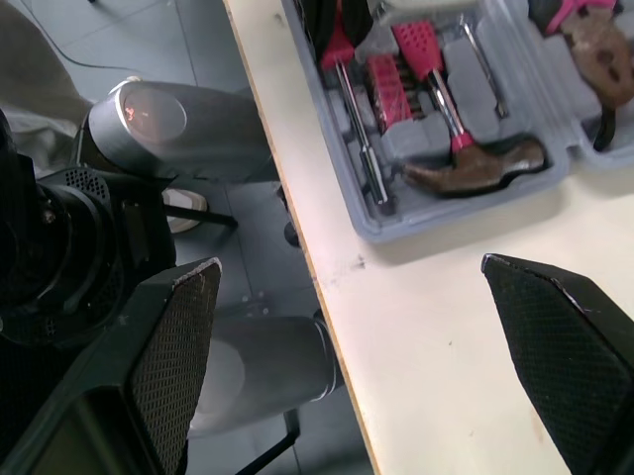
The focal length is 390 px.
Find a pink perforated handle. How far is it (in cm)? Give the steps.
Position in the image: (417, 39)
Edge pixels: (410, 22), (430, 72)
Size in the image = √((430 − 410)² + (72 − 22)²) = 54 px
Physical size ≈ 3.3 cm
Depth = focal length × physical size / size in the image = 390 × 3.3 / 54 = 23.8 cm
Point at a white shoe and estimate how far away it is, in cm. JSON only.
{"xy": [181, 198], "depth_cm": 97.9}
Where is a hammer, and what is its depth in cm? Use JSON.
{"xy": [478, 172], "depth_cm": 21.1}
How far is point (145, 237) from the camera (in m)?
0.31
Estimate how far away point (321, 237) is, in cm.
23.7
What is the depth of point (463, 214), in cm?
21.1
